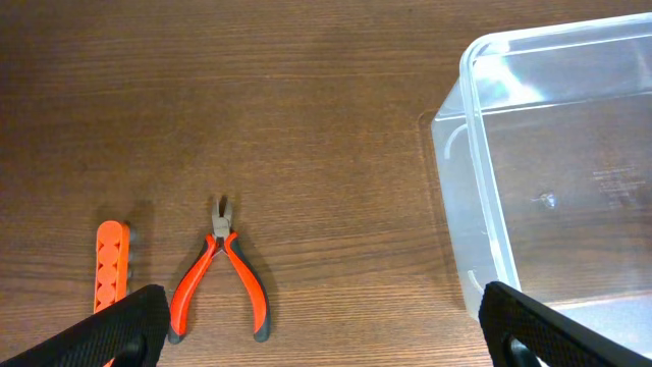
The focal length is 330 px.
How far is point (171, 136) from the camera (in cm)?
28.0
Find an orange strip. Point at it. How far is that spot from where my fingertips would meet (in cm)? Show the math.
Where the fingertips would meet: pixel (324, 301), depth ≈ 9.5 cm
Orange strip: pixel (110, 269), depth ≈ 23.9 cm
Forward = object depth - fingertip depth = 23.9 - 9.5 = 14.4 cm
Right of the fingertips ≈ -15.7 cm
Down from the fingertips ≈ 2.8 cm
Straight-line distance = √(forward² + right² + down²) = √(14.4² + (-15.7)² + 2.8²) = 21.5 cm
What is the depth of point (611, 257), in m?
0.259
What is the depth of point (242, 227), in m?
0.265
